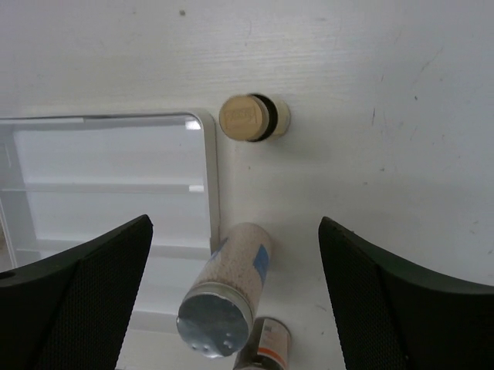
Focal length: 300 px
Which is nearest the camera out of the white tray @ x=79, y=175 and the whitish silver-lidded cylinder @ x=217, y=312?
The whitish silver-lidded cylinder.
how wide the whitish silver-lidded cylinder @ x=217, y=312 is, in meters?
Roughly 0.052 meters.
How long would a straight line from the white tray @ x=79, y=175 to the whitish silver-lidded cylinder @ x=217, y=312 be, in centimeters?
Roughly 26.9 centimeters.
